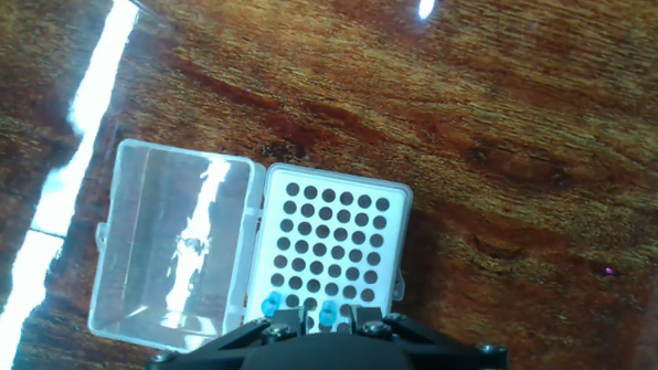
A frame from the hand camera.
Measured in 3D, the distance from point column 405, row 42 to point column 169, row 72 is 165 mm.
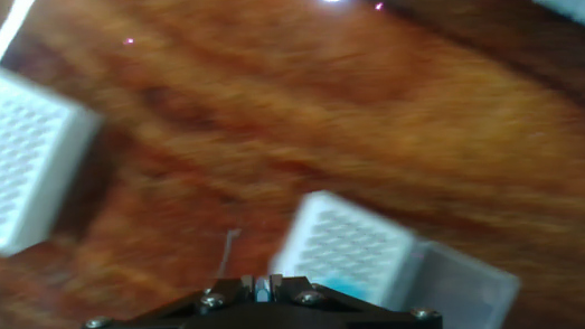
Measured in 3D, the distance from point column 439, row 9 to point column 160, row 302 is 357 mm.
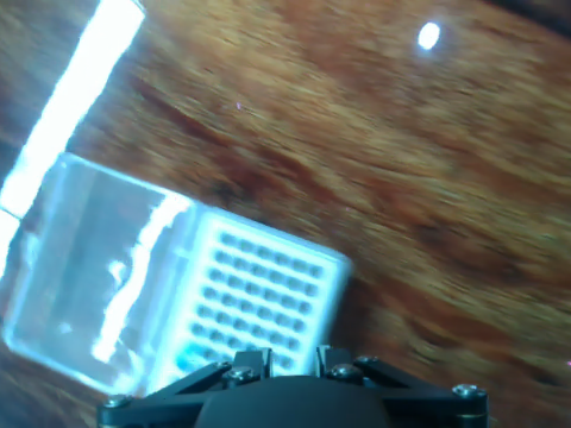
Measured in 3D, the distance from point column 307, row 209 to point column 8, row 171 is 202 mm.
